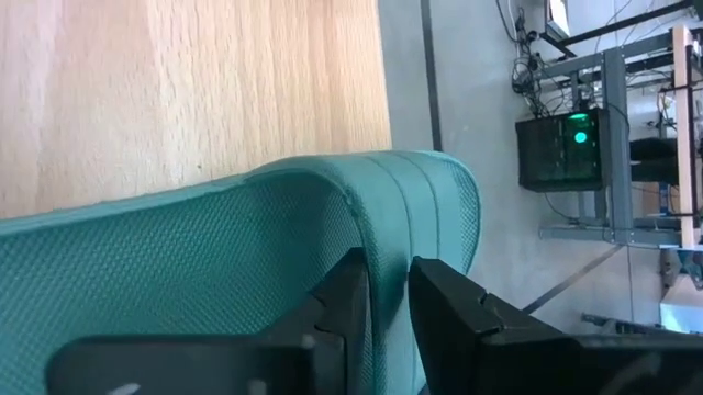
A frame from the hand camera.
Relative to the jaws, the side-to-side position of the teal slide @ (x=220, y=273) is 5 centimeters left.
